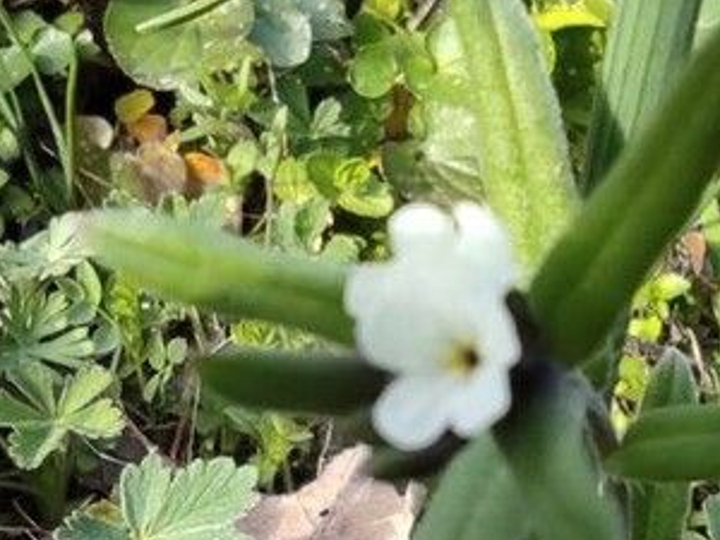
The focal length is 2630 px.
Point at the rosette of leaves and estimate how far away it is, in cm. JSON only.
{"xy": [550, 385], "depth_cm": 14.7}
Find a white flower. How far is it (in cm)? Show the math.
Position in the image: (438, 322)
Endpoints: (430, 442), (445, 210)
Size in pixels = √((445 − 430)² + (442 − 210)²) = 232 px
Real size ≈ 1.3 cm
Distance from the camera = focal length × real size / size in pixels = 2630 × 1.3 / 232 = 14.7 cm
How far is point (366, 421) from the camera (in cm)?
14.7
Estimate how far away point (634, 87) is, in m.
0.17
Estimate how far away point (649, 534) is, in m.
0.19
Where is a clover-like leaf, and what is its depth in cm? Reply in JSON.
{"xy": [166, 534], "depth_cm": 23.6}
